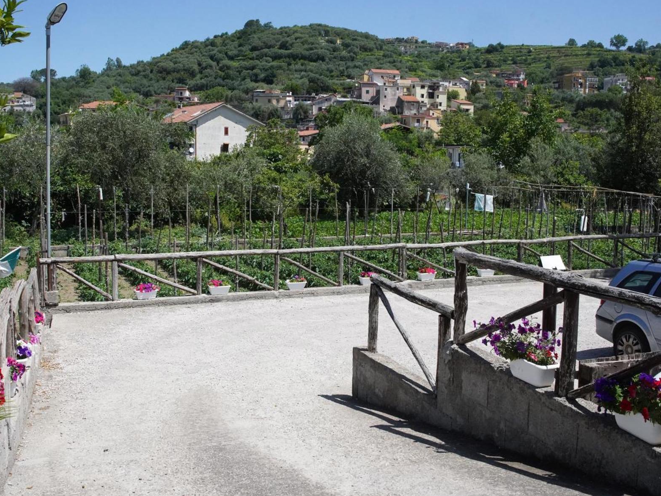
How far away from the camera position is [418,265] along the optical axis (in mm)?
19219

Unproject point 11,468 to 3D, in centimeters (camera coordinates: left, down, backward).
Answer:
(251, 173, -563)

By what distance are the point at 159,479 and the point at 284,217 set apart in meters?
26.8

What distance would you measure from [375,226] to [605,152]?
16383 mm

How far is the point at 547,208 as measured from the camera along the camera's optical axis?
2744 cm

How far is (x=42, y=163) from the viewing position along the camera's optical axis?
3222cm

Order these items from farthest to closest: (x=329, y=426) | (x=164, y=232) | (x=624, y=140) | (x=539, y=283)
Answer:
(x=624, y=140) > (x=164, y=232) > (x=539, y=283) > (x=329, y=426)

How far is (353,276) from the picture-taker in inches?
679

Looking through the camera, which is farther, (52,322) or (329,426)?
(52,322)

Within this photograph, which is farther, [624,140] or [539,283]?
[624,140]

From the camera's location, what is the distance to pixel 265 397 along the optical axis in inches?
327

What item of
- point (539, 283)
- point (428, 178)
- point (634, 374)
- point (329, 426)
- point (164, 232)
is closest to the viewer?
point (634, 374)

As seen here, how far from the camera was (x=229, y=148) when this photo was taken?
246 ft

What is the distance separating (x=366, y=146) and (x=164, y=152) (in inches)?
439

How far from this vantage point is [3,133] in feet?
12.9

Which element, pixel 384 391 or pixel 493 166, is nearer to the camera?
pixel 384 391

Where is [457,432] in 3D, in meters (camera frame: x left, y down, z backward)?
(-1.17, 1.71, -6.67)

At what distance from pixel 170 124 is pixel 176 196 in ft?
24.5

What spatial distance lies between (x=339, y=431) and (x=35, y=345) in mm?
4357

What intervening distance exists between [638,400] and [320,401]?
164 inches

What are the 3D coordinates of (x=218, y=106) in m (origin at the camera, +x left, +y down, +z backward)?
(11.64, -14.74, -74.21)

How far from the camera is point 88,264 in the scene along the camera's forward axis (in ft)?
69.9

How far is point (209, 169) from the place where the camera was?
34824 mm
